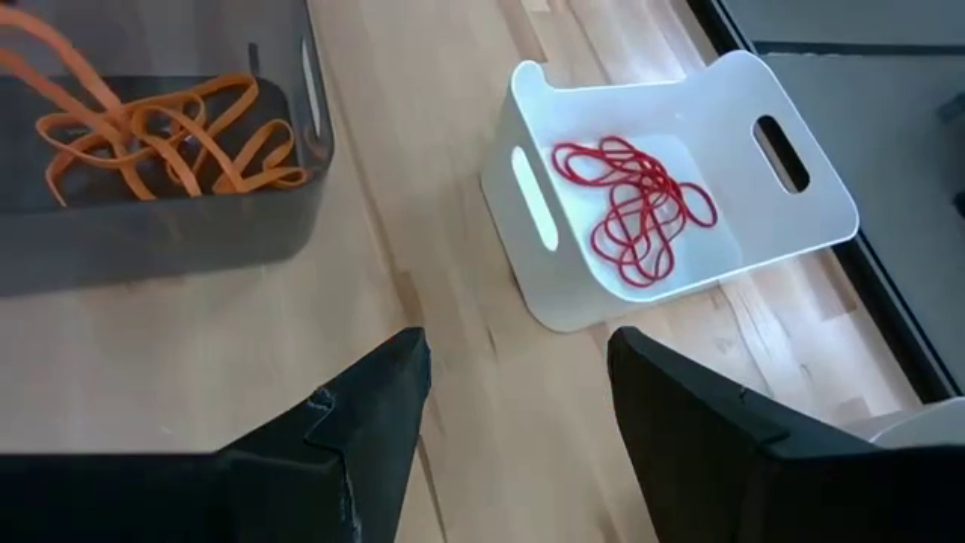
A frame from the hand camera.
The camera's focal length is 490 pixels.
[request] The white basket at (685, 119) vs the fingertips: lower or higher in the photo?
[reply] The white basket at (685, 119) is higher in the photo.
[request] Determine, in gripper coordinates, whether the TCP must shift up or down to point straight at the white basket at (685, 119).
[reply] In the gripper's own frame, the vertical direction toward the white basket at (685, 119) is up.
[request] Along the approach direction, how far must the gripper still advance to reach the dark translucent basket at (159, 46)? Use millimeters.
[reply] Projected onto the approach axis, the distance from the fingertips to the dark translucent basket at (159, 46) comes to 202 millimeters.
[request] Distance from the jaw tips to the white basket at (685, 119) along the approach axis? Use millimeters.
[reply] The approach depth from the fingertips to the white basket at (685, 119) is about 282 millimeters.
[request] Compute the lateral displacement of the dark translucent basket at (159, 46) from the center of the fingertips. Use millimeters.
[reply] For the fingers to line up with the dark translucent basket at (159, 46), the hand should shift 191 millimeters to the left.
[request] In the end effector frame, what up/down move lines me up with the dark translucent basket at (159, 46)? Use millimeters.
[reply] From the hand camera's perspective, the dark translucent basket at (159, 46) is offset from the gripper centerline by 77 millimeters up.
